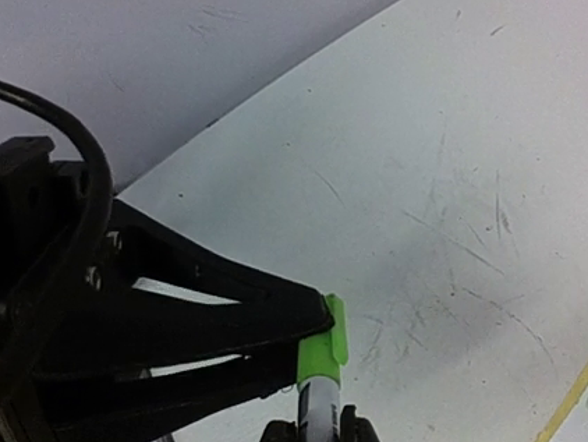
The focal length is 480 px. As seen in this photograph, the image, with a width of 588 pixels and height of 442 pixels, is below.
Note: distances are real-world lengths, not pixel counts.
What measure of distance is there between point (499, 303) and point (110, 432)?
0.998ft

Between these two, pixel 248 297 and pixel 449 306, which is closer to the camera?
pixel 248 297

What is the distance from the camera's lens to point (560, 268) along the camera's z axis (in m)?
0.332

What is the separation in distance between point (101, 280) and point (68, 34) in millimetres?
453

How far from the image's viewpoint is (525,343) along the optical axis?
0.317m

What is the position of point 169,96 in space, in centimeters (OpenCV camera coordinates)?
(-15.5, -15.2, 56.8)

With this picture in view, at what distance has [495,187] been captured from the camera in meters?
0.394

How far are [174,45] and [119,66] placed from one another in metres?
0.070

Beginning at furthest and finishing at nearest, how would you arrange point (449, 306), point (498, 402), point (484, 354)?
point (449, 306) → point (484, 354) → point (498, 402)

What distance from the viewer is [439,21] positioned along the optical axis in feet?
1.760

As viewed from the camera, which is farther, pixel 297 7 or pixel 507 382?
pixel 297 7

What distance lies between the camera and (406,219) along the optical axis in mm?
417

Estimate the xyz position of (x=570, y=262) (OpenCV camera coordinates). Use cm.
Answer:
(21.4, 3.5, 33.0)

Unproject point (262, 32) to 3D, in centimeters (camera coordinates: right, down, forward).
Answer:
(-4.0, -23.1, 56.1)

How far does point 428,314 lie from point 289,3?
15.92 inches

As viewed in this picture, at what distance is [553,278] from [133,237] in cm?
31.6

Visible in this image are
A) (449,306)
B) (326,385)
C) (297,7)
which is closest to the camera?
(326,385)

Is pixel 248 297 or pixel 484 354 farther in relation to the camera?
pixel 484 354

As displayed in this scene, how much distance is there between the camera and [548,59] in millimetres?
438

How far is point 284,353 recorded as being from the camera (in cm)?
13.4

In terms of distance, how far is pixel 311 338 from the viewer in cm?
13.4

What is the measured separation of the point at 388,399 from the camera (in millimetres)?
342

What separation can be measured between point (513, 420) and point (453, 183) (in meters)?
0.213
